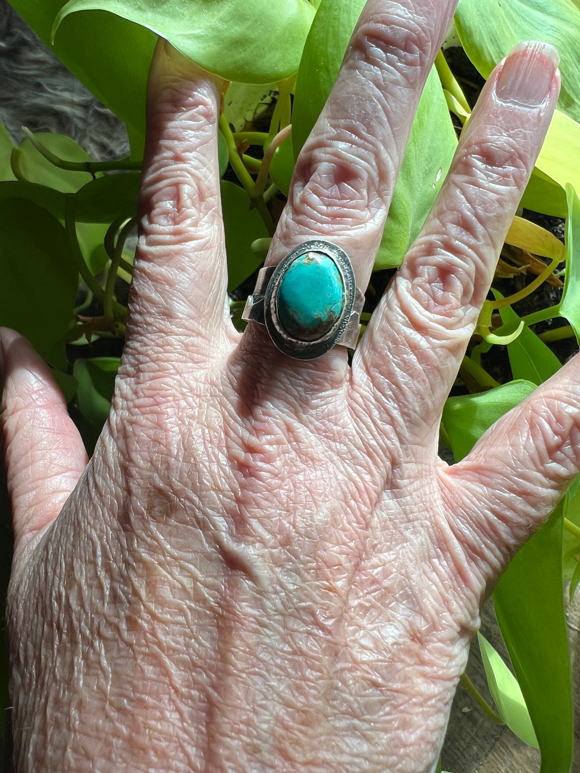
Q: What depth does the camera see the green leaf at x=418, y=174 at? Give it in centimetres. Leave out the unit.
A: 16.0
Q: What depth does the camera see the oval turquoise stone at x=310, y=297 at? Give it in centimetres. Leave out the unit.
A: 14.3
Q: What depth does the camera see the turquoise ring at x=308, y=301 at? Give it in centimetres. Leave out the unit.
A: 14.3
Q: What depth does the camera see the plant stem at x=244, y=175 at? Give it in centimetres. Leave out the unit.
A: 19.4
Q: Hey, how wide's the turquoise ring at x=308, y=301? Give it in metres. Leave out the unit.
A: 0.023
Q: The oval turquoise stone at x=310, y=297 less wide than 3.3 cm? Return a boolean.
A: true
